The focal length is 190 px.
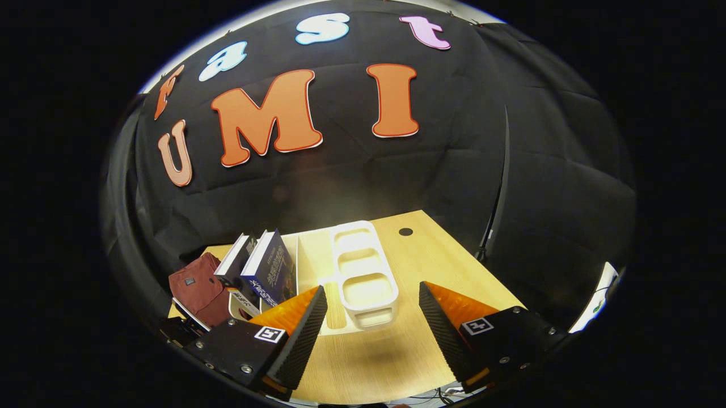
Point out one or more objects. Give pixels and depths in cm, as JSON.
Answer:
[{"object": "bookshelf", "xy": [363, 283], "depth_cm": 30.9}]

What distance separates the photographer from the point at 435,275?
0.47 metres

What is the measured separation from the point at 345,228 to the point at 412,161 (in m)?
0.40

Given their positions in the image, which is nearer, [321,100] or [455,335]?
[455,335]

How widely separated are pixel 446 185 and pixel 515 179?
0.35 metres

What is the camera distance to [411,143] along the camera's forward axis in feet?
1.95

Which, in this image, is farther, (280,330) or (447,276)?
(447,276)

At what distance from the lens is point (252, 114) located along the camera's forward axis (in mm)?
414

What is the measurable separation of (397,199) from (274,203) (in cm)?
47.4

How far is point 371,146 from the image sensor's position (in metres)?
0.57

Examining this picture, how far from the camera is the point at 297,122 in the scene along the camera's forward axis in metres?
0.47

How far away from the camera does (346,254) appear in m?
0.37

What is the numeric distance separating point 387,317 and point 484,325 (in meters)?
0.30

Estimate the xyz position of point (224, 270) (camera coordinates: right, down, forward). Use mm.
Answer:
(-242, 122, 231)

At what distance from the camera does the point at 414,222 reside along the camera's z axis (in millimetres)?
746

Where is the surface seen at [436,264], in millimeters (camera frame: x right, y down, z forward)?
(222, 196, 506)

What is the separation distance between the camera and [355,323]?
29.9 cm
